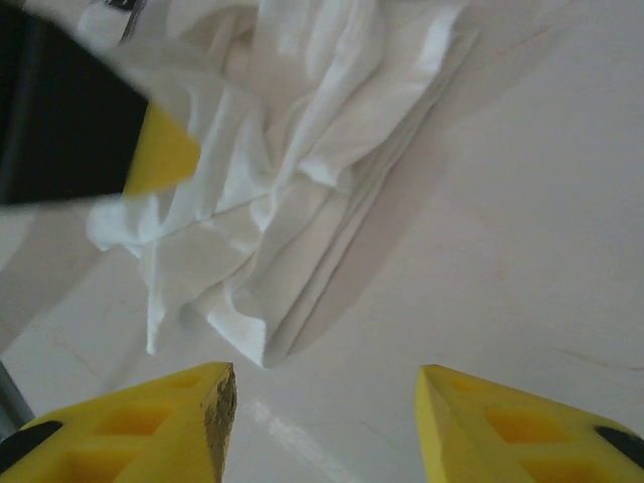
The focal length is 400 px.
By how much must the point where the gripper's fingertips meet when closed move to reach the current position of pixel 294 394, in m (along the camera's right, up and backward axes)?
(-0.014, -0.042, -0.102)

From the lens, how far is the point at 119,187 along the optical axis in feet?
0.43

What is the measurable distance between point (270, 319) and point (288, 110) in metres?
0.11

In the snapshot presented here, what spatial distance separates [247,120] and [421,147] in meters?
0.09

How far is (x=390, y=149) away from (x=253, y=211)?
81mm

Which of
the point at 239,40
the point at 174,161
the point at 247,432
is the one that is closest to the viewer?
the point at 174,161

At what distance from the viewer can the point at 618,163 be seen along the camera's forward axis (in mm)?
160

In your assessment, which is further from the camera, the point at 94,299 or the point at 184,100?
the point at 94,299

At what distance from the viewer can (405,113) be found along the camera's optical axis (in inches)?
7.38

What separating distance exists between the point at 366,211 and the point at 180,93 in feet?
0.39

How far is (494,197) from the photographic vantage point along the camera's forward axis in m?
0.18

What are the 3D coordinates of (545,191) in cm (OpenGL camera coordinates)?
(9.8, 2.2, -17.0)

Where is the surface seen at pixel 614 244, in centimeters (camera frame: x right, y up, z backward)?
(11.6, -0.1, -15.4)

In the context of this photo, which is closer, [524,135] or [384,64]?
[524,135]

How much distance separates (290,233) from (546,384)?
13.4 cm

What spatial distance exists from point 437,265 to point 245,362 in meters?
0.11

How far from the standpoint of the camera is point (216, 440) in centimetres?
8.2

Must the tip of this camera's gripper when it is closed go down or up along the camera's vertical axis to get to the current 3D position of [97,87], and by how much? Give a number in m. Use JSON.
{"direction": "up", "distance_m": 0.080}

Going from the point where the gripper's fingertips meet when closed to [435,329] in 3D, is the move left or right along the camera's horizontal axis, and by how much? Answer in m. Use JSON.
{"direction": "right", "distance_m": 0.050}

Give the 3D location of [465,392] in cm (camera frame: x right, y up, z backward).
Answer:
(2.8, -2.9, -7.6)

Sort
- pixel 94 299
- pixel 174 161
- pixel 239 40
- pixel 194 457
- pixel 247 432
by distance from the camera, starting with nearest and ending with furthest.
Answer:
1. pixel 194 457
2. pixel 174 161
3. pixel 247 432
4. pixel 239 40
5. pixel 94 299

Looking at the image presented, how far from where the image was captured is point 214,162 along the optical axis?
207mm

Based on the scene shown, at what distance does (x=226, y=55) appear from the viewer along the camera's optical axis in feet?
0.80

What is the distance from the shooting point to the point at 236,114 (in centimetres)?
21.0

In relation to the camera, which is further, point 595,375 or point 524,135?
point 524,135

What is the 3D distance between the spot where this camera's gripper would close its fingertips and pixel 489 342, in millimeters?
99

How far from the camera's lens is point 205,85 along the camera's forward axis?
0.21 meters
